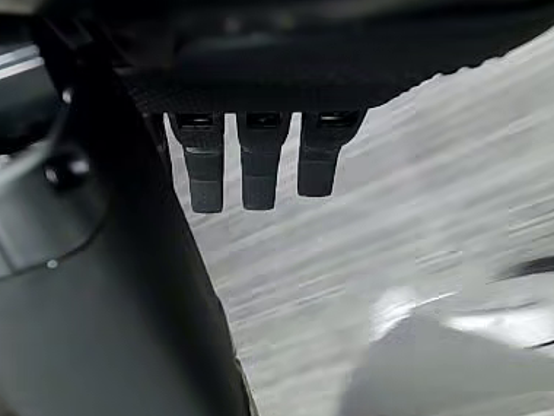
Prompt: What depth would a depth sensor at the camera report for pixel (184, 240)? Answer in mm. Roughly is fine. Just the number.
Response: 66

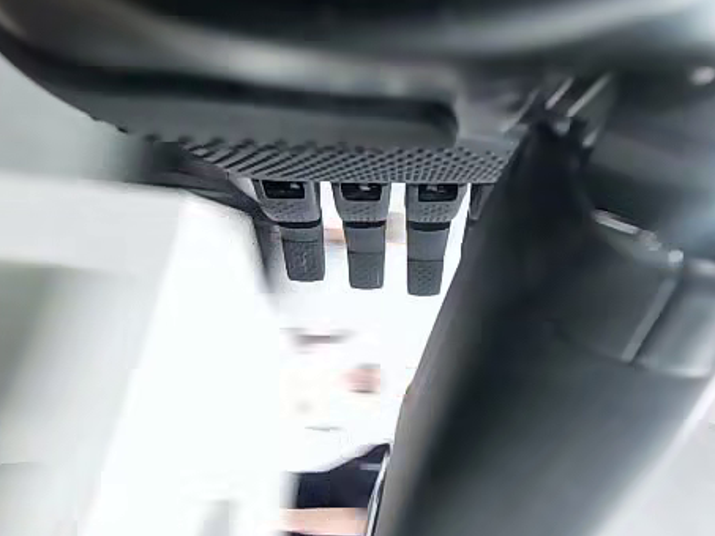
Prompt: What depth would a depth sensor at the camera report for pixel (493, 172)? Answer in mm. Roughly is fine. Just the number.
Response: 78

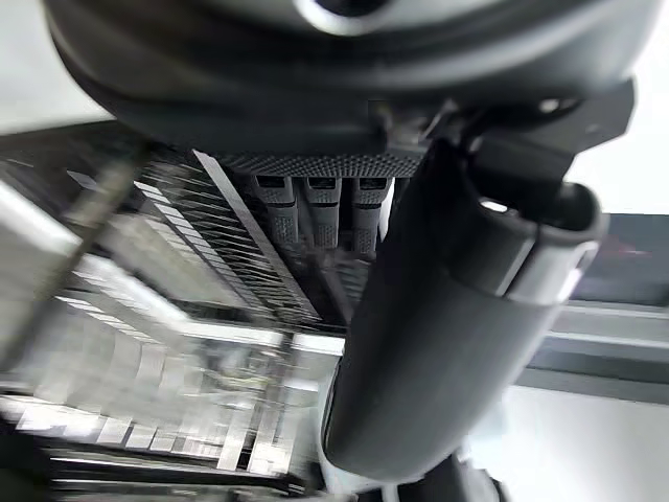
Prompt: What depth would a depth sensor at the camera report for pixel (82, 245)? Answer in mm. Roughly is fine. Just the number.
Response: 310

